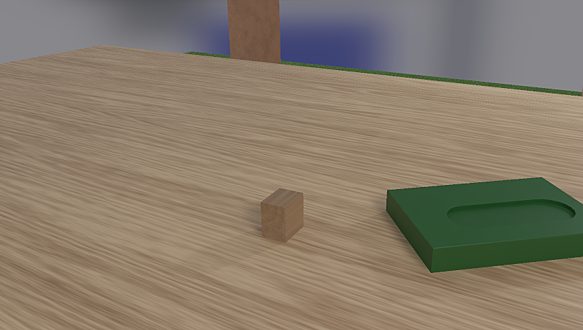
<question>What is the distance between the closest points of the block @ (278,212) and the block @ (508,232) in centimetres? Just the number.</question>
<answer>8.4</answer>
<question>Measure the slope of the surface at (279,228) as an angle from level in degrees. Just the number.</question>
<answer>90</answer>
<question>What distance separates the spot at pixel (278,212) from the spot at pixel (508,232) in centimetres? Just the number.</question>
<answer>18.8</answer>
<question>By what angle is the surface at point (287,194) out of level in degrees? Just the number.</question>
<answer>0</answer>
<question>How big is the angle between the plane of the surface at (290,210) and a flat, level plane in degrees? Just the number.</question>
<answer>90</answer>
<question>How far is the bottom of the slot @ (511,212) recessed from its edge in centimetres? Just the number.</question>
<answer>0.3</answer>
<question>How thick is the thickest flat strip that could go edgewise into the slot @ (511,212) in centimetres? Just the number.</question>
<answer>4.1</answer>
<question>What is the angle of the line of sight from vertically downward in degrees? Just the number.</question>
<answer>68</answer>
